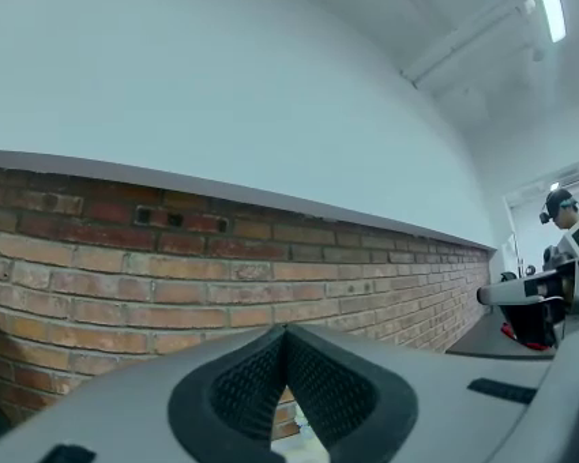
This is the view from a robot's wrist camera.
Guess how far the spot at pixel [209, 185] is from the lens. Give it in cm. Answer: Roughly 40.4 centimeters
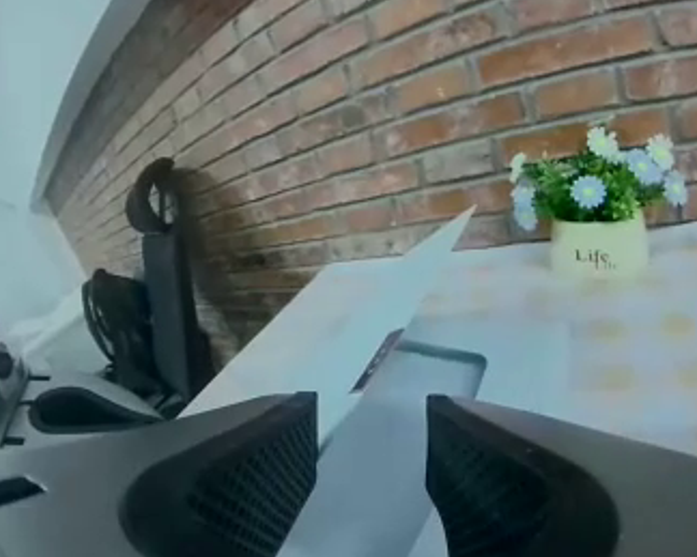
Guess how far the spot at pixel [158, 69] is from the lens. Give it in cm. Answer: Roughly 63.7 centimeters
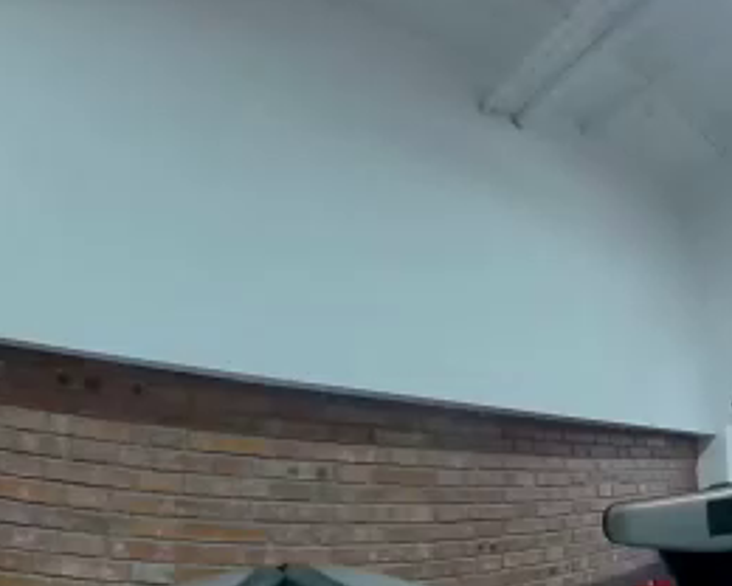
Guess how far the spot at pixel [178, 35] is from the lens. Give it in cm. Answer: Roughly 128.4 centimeters
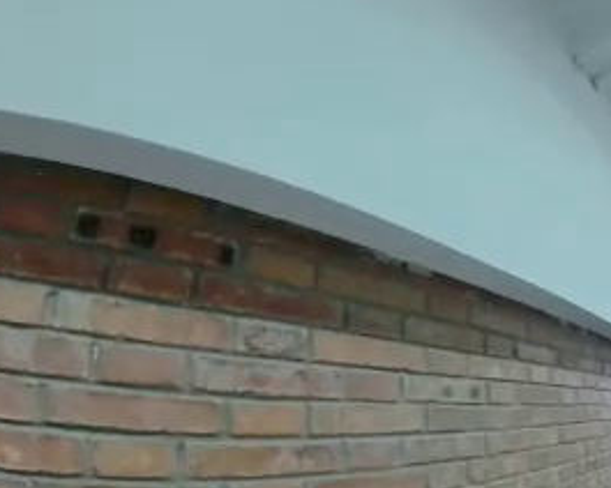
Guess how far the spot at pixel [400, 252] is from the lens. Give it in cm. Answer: Roughly 57.7 centimeters
